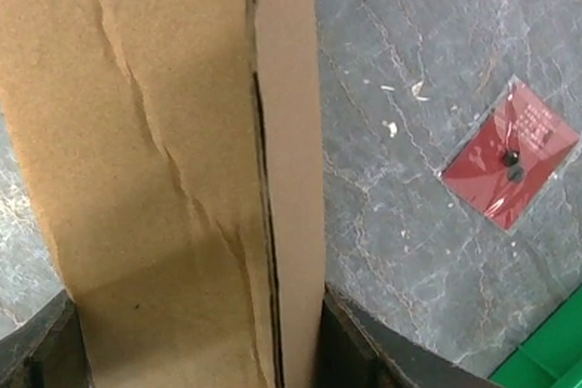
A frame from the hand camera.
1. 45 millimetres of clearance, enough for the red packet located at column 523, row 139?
No
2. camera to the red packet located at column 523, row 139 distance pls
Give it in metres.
Depth: 0.330 metres.
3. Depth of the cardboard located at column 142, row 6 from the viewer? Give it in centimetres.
Its depth is about 9.9 centimetres.
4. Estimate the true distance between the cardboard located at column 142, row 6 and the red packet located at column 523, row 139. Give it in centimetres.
They're about 29.9 centimetres apart.
